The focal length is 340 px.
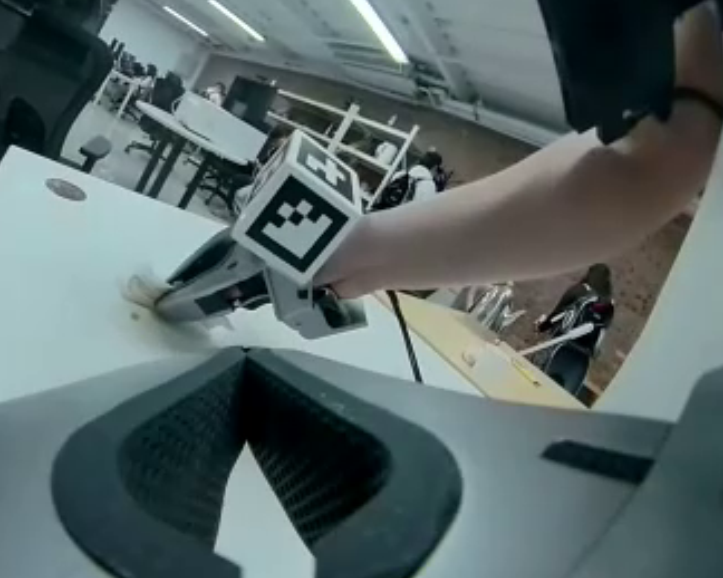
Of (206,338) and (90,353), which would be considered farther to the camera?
(206,338)

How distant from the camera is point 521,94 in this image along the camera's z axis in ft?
11.31

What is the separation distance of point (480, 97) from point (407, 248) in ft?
15.22

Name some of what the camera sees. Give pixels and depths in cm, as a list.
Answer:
- table (32,293): 17.8 cm

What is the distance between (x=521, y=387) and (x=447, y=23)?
128.27 inches

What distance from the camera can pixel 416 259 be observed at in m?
0.26

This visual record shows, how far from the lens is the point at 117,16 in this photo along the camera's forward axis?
3193 millimetres

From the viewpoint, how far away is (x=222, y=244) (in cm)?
28.2

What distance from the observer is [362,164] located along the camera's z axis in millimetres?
4212

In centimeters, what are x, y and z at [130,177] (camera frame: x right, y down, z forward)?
(-205.2, -93.8, 244.1)

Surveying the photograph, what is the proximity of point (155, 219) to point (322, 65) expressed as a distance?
531.7cm

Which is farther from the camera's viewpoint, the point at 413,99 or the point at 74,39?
the point at 413,99

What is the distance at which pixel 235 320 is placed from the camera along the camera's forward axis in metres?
0.37

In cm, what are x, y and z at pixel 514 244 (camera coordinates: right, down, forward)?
(10.4, -2.6, 23.7)

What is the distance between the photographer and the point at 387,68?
3849 millimetres

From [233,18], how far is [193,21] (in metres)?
0.90

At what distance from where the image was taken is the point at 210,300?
0.26 meters

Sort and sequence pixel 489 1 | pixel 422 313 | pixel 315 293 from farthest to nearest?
pixel 489 1 → pixel 422 313 → pixel 315 293
